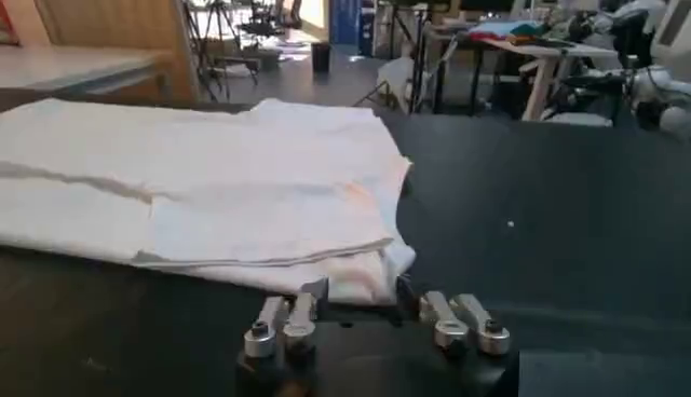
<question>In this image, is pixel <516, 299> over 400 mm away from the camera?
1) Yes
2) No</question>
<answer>2</answer>
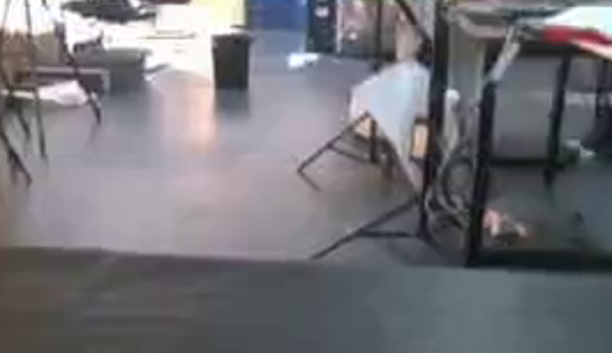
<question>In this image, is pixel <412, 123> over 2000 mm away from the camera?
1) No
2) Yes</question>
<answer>2</answer>
